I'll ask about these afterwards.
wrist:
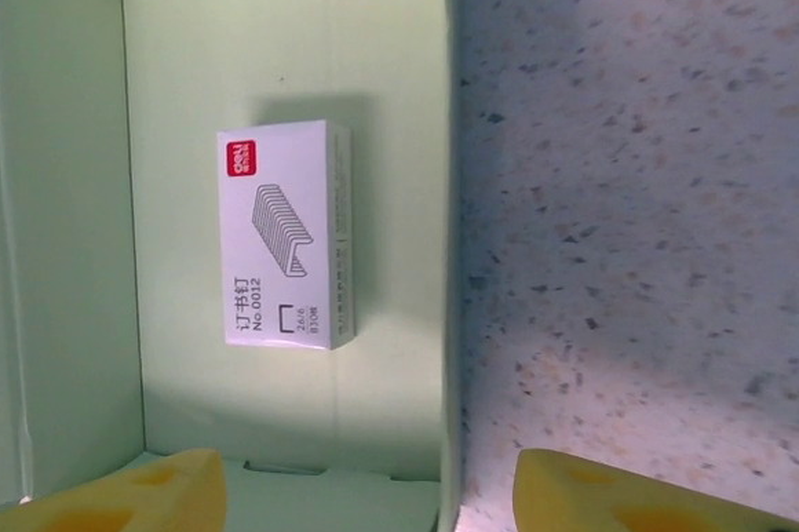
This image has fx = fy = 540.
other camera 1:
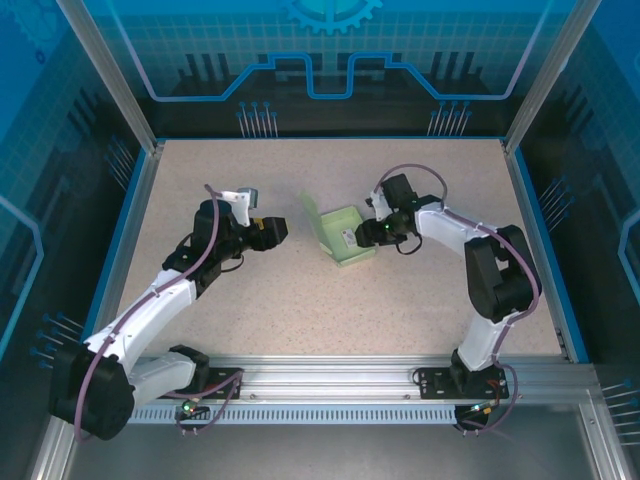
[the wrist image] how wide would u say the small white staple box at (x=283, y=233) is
around 33 mm
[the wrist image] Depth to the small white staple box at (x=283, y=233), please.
around 131 mm
